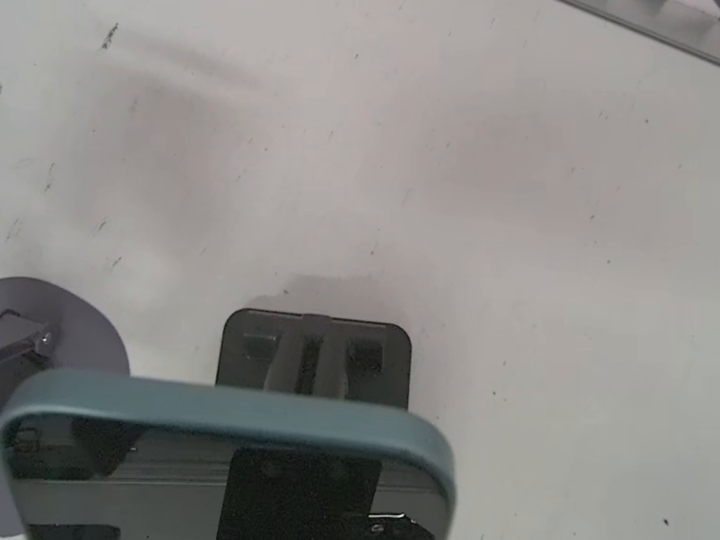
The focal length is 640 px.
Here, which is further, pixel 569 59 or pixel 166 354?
pixel 569 59

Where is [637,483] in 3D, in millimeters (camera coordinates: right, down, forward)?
(101, 72, 245)

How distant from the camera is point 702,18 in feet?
1.01

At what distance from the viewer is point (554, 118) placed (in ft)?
0.91

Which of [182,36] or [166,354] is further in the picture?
[182,36]

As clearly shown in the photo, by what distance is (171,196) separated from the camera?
0.26 m

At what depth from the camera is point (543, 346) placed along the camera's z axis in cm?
25.5

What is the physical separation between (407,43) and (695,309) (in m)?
0.16

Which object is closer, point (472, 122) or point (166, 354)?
point (166, 354)

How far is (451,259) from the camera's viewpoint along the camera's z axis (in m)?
0.26

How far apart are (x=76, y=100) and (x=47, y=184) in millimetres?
38

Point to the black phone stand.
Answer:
(313,355)

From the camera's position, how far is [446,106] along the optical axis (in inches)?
10.88

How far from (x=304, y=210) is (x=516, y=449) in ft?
0.39

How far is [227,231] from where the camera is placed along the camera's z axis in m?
0.26

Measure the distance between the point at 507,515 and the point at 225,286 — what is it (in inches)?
5.13

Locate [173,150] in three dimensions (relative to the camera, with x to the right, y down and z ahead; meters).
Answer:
(-0.078, -0.047, 0.265)

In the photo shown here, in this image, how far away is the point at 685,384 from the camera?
0.833 feet
